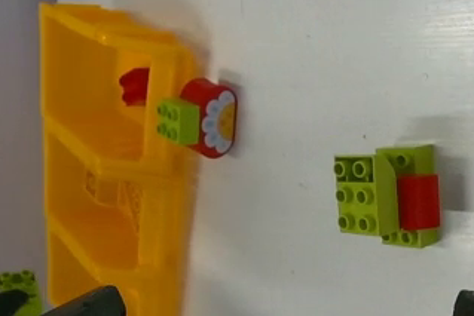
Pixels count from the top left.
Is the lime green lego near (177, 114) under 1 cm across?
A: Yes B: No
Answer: B
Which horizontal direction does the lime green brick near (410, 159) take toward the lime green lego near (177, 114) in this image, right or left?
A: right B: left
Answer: B
